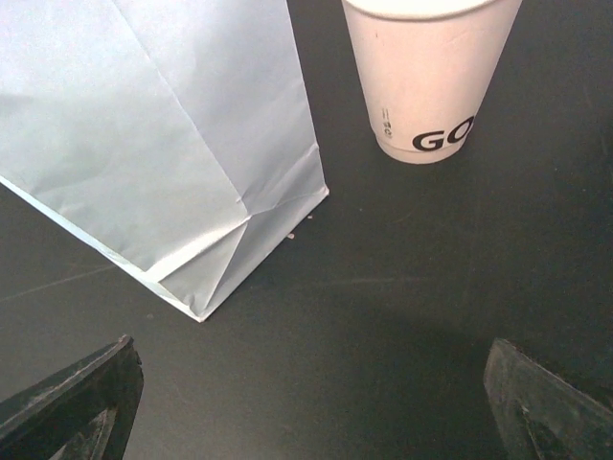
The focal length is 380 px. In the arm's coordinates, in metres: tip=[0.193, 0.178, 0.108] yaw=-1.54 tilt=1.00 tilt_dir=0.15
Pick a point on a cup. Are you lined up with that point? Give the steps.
Cup: at (426, 55)
Spot straight below the gripper: (352, 405)
Error right in the picture ≈ 0.049 m
Error up in the picture ≈ 0.130 m
Picture right, in the arm's axes = (cos(yaw), sin(yaw)) = (cos(-1.54), sin(-1.54)) = (0.031, -1.000)
Picture up, in the arm's axes = (-sin(yaw), cos(yaw)) = (1.000, 0.031)
Move = error right · picture right + error up · picture up = 0.049 · (0.031, -1.000) + 0.130 · (1.000, 0.031) = (0.132, -0.045) m
Goal = tip + move = (0.193, 0.178) + (0.132, -0.045) = (0.325, 0.133) m
Length of the move = √(0.132² + (-0.045)²) = 0.139 m
Lined up (within 0.02 m)? 0.139 ≥ 0.02, so no
